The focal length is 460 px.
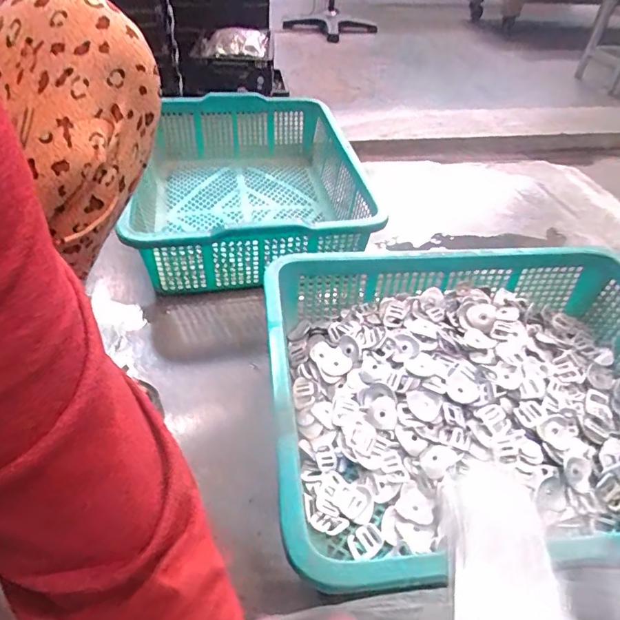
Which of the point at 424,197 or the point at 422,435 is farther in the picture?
the point at 424,197

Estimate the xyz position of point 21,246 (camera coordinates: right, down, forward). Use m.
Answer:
(-0.098, -0.022, 0.157)

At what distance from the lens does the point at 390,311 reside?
0.599 metres

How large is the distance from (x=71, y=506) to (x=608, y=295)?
0.671m

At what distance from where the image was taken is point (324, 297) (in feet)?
1.992

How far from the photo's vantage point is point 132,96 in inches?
12.89

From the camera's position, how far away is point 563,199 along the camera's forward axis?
39.49 inches

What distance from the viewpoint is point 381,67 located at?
233.5cm

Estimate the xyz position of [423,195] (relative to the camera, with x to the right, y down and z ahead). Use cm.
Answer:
(25.5, -25.7, 104.0)

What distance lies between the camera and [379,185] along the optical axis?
3.554ft

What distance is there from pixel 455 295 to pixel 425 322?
0.072m

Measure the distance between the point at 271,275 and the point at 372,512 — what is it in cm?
27.5

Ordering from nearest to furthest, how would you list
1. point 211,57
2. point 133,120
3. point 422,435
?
1. point 133,120
2. point 422,435
3. point 211,57

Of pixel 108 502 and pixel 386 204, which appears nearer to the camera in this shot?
pixel 108 502

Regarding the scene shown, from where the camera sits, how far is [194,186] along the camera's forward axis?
0.910 m

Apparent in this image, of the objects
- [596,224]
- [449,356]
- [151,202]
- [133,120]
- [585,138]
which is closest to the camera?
[133,120]

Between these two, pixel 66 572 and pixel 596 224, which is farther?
pixel 596 224

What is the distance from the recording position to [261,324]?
66.3 cm

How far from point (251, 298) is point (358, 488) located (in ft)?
1.079

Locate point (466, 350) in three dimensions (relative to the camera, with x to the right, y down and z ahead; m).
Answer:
(0.188, 0.049, 0.553)

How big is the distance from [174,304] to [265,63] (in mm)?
1032

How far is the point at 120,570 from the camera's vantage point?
197 millimetres

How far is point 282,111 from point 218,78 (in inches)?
21.03
